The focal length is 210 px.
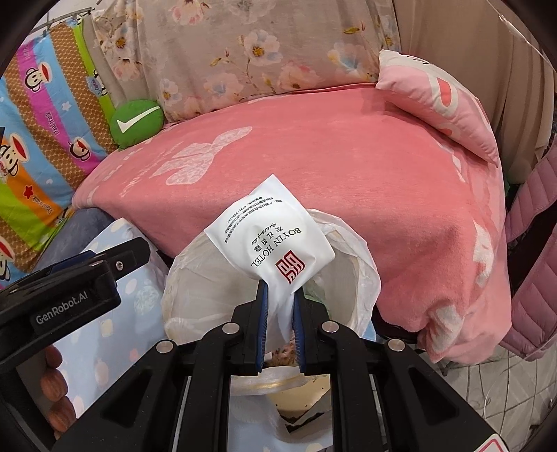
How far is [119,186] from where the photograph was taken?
53.1 cm

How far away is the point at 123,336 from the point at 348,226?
13.77 inches

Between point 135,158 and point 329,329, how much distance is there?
37.15 inches

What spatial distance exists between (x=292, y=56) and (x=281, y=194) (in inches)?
32.03

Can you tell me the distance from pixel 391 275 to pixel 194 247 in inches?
11.62

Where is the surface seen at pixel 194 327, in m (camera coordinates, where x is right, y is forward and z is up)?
(-0.108, 0.239, -0.119)

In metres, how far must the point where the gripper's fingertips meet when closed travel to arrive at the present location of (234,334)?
0.058

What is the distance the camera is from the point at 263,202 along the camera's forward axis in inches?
5.21

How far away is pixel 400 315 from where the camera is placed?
0.973 ft

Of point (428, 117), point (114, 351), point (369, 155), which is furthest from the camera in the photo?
point (428, 117)

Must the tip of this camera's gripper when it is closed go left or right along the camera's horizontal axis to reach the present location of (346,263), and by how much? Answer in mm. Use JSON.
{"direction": "right", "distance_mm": 77}

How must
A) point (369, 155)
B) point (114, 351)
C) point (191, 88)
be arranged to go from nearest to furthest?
point (114, 351)
point (369, 155)
point (191, 88)

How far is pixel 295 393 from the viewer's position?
0.332 meters

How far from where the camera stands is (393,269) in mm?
280

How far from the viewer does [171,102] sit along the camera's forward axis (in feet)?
2.973

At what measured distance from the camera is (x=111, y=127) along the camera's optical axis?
0.869 m

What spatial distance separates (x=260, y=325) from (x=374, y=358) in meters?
0.047

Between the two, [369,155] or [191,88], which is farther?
[191,88]

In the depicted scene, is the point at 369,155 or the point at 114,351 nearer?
the point at 114,351

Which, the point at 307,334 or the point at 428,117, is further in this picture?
the point at 428,117

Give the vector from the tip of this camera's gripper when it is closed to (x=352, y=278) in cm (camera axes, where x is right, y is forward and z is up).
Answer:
(8.0, 10.1, -1.4)

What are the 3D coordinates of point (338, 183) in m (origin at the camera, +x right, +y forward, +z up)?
(0.083, 0.290, 0.070)

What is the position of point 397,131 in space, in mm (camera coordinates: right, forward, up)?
(240, 359, 210)

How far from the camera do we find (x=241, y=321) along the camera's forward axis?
8.5 cm

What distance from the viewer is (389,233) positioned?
252mm

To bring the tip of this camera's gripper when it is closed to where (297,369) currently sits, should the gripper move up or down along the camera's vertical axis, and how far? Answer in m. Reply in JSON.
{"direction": "down", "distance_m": 0.079}

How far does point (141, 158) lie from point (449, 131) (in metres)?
1.008
